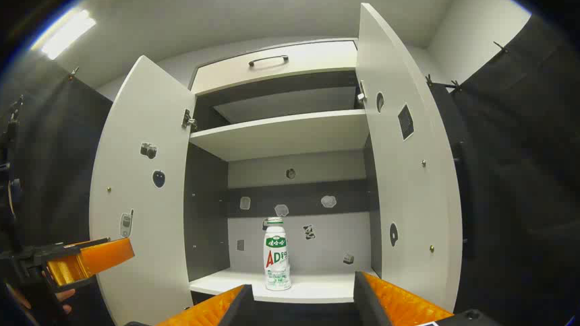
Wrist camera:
From the viewpoint of this photo, the spot at pixel <267, 37> is 179.8 centimeters away.
When the spot at pixel <349, 194> and the spot at pixel <201, 243> are compared by distance to the camera, the closer is the spot at pixel <201, 243>.
Seen from the camera, the spot at pixel <315, 167> lies at a depth of 80.0 centimeters.
The image puts the spot at pixel <292, 101> at a depth of 71.6 centimeters.
Looking at the spot at pixel <272, 310> and the spot at pixel <198, 166>, the camera sits closer to the spot at pixel <198, 166>.
The estimated distance from the spot at pixel <272, 310> to the spot at pixel <349, 194> is 67.8 centimeters.
A string stretched from the spot at pixel <292, 101> to the spot at pixel <198, 166> would measure 39.1 centimeters.
The spot at pixel <315, 167> lies at a distance from the spot at pixel <201, 243> of about 50.4 centimeters.
